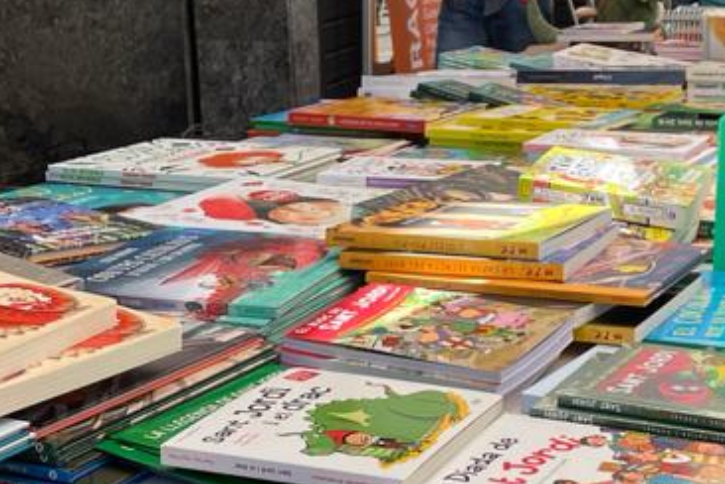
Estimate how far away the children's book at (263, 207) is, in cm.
224.8
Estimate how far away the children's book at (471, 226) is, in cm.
198.9
